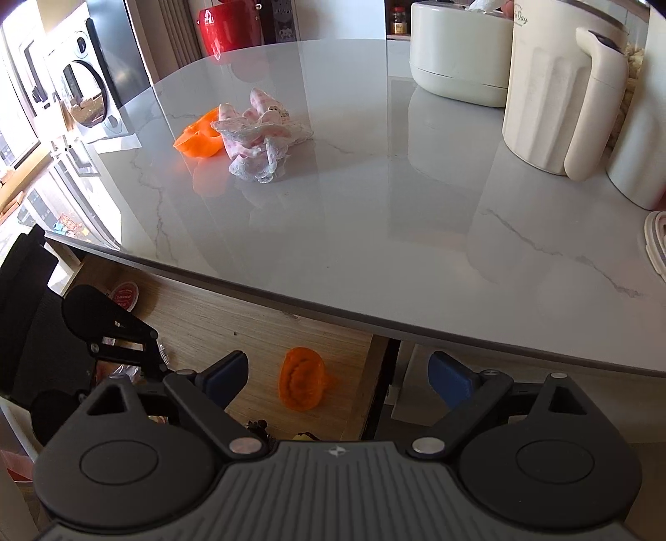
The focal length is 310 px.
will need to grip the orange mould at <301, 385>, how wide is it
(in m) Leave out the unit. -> 0.050
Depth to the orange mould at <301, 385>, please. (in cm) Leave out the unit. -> 29.3
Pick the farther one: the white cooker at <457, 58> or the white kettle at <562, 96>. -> white cooker
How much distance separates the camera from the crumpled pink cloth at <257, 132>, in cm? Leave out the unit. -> 19.0
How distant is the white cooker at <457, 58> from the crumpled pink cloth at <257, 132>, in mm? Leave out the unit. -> 217
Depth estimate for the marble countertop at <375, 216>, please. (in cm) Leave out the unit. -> 18.3
